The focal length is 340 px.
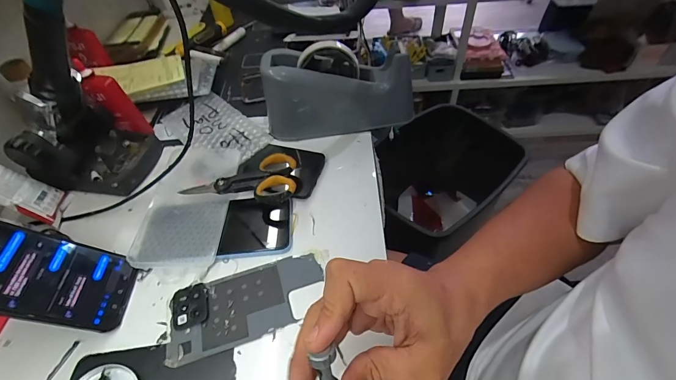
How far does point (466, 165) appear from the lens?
3.614 feet

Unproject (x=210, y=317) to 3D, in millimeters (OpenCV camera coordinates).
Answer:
(-124, 124, 336)

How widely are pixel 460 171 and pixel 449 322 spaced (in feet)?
3.133

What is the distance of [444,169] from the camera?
110.4 cm

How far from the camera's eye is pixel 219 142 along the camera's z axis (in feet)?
1.573

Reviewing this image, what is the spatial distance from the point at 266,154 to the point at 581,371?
0.396 meters

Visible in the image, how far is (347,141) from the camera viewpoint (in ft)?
1.586

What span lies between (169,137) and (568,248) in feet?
1.715

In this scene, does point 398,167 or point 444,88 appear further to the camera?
point 444,88

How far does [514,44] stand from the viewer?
148.1cm

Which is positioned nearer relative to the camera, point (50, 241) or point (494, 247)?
point (494, 247)

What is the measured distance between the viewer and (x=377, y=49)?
143.6 cm

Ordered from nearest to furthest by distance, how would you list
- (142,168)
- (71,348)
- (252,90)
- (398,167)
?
(71,348)
(142,168)
(252,90)
(398,167)

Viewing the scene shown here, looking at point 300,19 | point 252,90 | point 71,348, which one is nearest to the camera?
point 300,19

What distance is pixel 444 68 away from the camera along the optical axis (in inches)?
52.89

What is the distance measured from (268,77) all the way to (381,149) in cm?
63.4

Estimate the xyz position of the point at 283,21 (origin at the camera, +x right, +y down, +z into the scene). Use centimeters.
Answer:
(-4.6, -14.5, 29.5)

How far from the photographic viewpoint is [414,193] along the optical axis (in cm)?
116.1

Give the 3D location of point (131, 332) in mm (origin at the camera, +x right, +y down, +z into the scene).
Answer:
(-198, 137, 331)

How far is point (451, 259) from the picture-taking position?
301 mm

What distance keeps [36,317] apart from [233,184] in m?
0.211

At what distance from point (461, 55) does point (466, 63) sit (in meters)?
0.038
